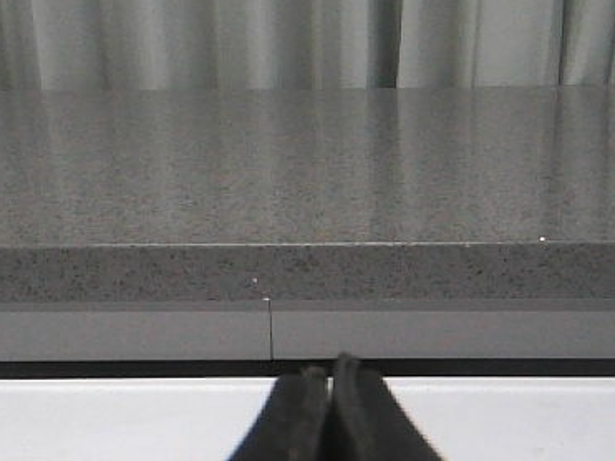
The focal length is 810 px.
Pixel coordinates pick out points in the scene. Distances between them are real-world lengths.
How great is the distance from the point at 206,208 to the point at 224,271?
0.296 feet

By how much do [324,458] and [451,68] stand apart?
1070 millimetres

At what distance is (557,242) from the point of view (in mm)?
506

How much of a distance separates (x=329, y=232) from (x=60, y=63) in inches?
28.81

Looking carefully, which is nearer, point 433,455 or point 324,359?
point 433,455

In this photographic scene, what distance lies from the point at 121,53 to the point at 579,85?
0.627 metres

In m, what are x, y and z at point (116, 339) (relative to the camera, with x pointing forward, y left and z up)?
(0.558, 0.130, -0.074)

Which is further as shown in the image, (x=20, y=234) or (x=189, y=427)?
(x=20, y=234)

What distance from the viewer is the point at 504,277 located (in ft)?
1.688

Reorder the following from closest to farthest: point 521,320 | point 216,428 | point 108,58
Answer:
1. point 216,428
2. point 521,320
3. point 108,58

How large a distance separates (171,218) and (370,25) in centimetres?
60.4

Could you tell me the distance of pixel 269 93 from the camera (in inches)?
43.34

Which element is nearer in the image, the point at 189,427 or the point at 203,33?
the point at 189,427

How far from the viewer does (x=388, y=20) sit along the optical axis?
1110mm

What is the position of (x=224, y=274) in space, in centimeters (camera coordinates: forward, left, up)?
(52.8, 5.4, -2.9)

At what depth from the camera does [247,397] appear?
1.740ft

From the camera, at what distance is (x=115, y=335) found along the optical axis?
557mm

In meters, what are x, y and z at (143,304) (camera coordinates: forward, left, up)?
(0.544, 0.109, -0.049)

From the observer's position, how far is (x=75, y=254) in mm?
529

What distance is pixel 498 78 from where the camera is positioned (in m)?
1.105

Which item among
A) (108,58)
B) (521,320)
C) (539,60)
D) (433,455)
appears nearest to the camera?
(433,455)

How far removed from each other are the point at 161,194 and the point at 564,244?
309 mm

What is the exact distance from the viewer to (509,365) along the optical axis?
0.550 meters
